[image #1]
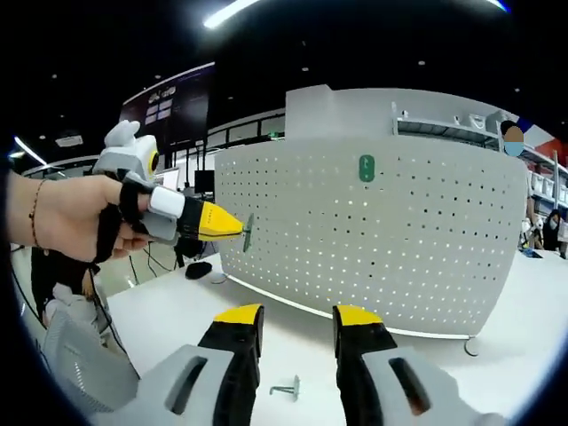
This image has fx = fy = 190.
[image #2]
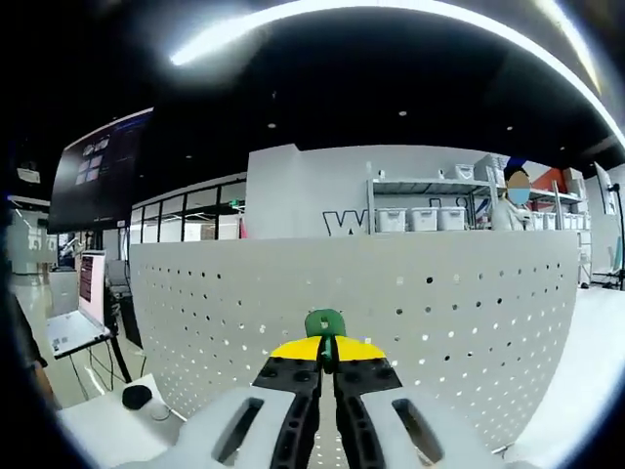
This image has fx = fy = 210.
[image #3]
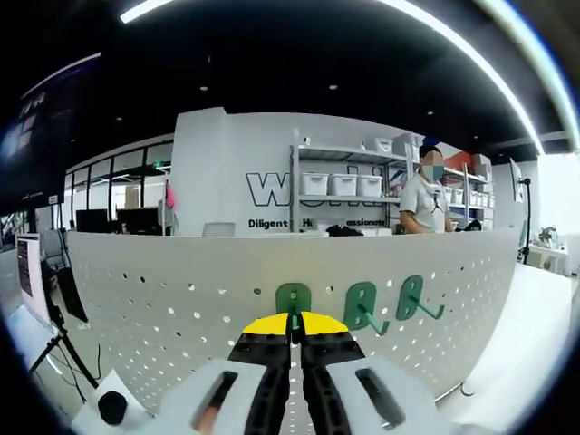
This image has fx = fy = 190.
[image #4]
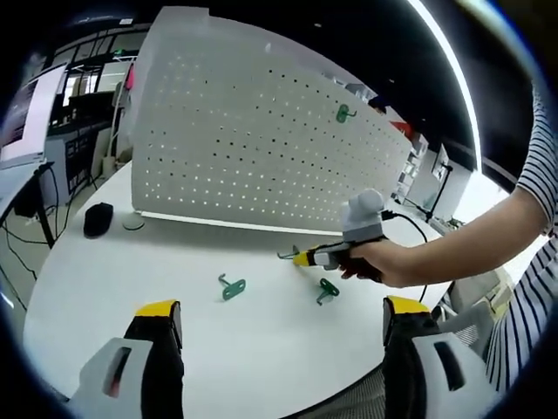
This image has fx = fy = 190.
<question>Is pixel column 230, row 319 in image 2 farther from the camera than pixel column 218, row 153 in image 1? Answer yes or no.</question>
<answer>no</answer>
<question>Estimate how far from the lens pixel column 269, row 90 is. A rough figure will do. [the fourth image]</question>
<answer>28 centimeters</answer>
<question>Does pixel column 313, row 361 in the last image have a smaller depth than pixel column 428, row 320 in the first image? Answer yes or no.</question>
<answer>yes</answer>
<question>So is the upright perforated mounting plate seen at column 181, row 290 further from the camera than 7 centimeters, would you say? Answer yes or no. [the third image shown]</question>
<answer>yes</answer>
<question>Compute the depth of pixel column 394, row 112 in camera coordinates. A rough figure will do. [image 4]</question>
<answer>311 centimeters</answer>
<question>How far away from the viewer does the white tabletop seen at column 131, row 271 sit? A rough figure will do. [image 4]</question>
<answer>21 centimeters</answer>
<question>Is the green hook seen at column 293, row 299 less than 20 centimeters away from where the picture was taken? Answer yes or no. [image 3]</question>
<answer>yes</answer>
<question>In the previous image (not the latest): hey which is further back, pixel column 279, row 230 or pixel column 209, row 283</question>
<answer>pixel column 279, row 230</answer>
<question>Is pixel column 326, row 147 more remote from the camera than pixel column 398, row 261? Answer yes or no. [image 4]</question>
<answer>yes</answer>
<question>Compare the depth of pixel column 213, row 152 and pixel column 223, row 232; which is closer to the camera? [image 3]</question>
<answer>pixel column 223, row 232</answer>
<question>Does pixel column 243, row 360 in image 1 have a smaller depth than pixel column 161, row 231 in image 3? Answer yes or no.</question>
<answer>yes</answer>
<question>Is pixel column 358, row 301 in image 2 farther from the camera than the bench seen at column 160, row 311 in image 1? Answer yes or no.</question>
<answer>no</answer>
